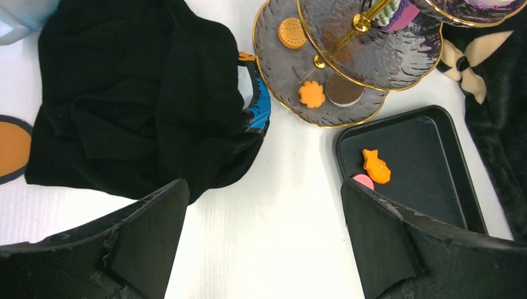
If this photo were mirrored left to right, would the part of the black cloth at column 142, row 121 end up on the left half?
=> no
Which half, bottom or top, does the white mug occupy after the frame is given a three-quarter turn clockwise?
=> bottom
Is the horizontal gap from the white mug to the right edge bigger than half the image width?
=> yes
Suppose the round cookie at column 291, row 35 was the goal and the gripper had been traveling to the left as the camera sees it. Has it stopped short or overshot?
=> overshot
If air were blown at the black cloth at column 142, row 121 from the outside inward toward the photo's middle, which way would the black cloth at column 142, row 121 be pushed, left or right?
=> right
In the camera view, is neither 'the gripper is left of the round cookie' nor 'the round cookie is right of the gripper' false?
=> yes
